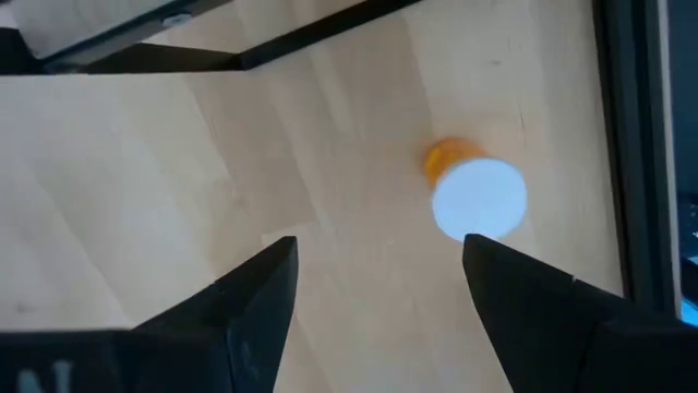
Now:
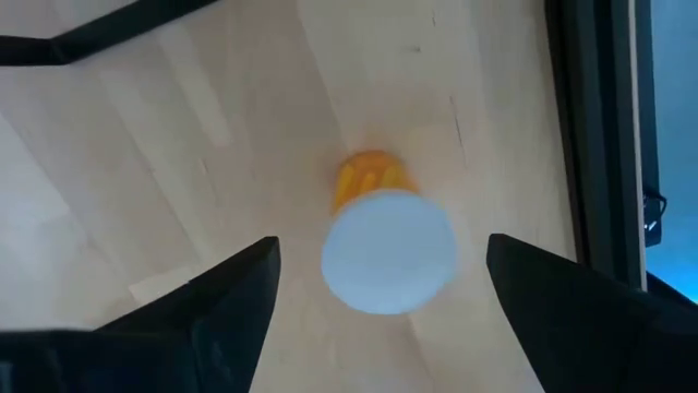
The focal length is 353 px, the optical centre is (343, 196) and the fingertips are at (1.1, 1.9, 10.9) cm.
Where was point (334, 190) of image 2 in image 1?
[422, 166]
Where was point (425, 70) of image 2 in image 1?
[501, 78]
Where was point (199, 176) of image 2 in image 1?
[325, 154]
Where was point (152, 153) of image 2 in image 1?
[294, 136]
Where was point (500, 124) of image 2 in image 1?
[556, 120]
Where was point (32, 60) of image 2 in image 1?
[228, 68]
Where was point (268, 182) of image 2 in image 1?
[374, 160]
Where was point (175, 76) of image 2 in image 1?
[318, 81]
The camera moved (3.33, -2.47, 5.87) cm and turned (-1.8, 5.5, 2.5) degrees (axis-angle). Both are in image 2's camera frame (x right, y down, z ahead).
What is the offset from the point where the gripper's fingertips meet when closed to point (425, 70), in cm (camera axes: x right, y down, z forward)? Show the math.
Same point in image 1: (501, 78)
Lens distortion: small
Corrected for the turn = (501, 78) rotated by (1.8, -5.5, -2.5) degrees = (458, 64)
Shift in x = 458 − 425 = 33 px
Pixels from centre = 458 − 343 = 115 px
Depth = (focal length × move right − pixels from centre × move ahead) ÷ shift = (353 × 3.33 − 115 × 5.87) ÷ 33 = (1175.49 − 675.05) ÷ 33 = 500.44 ÷ 33 = 15.2 cm
Right of the camera = (x − centre x) × depth ÷ focal length = (425 − 343) × 15.2 ÷ 353 = 3.5 cm
Down from the camera = (y − centre y) × depth ÷ focal length = (70 − 196) × 15.2 ÷ 353 = -5.4 cm
From the fingertips = (right, down, depth) − fingertips = (3.5, -5.4, 15.2) − (1.1, 1.9, 10.9) = (2.4, -7.3, 4.3) cm
Between the fingers? no
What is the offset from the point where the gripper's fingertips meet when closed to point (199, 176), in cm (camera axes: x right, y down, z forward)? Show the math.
Same point in image 1: (325, 154)
Lens distortion: small
Corrected for the turn = (325, 154) rotated by (1.8, -5.5, -2.5) degrees = (289, 144)
Shift in x = 289 − 199 = 90 px
Pixels from centre = 289 − 343 = -54 px
Depth = (focal length × move right − pixels from centre × move ahead) ÷ shift = (353 × 3.33 − (-54) × 5.87) ÷ 90 = (1175.49 − (-316.98)) ÷ 90 = 1492.47 ÷ 90 = 16.6 cm
Right of the camera = (x − centre x) × depth ÷ focal length = (199 − 343) × 16.6 ÷ 353 = -6.8 cm
Down from the camera = (y − centre y) × depth ÷ focal length = (176 − 196) × 16.6 ÷ 353 = -0.9 cm
From the fingertips = (right, down, depth) − fingertips = (-6.8, -0.9, 16.6) − (1.1, 1.9, 10.9) = (-7.9, -2.8, 5.7) cm
Between the fingers? no
